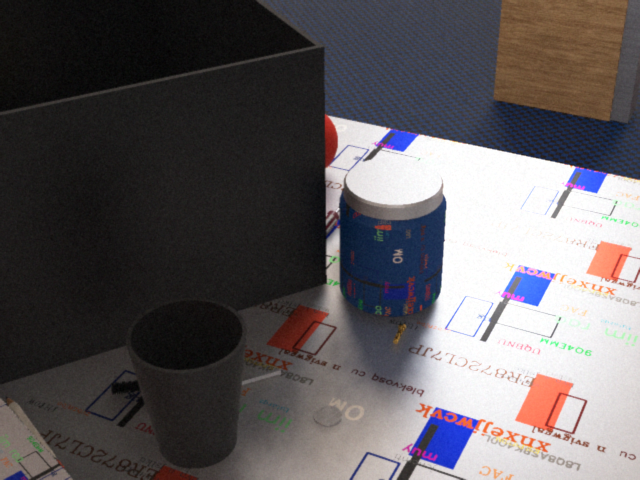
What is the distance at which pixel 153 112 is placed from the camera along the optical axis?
74.0 centimetres

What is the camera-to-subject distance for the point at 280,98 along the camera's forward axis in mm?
785

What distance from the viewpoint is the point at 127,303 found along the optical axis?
812mm

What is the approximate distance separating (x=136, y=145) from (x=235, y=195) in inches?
3.82

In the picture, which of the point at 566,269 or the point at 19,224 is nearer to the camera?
the point at 19,224

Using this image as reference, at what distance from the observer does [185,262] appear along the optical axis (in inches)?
32.22

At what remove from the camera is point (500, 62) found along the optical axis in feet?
9.636

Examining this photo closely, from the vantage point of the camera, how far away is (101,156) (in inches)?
29.06

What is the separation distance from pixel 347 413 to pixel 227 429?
10.0 cm

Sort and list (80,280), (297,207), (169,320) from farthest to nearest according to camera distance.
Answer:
(297,207)
(80,280)
(169,320)

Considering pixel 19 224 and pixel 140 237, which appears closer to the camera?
pixel 19 224

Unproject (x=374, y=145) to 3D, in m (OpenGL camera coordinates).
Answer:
(0.059, 0.102, -1.114)

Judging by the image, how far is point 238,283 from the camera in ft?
2.802

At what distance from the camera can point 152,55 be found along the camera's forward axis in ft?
3.785

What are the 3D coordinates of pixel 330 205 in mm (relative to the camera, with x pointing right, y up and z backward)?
(10, 34, -1010)

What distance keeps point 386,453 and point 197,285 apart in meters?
0.215

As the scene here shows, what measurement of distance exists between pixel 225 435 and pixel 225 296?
0.170 metres
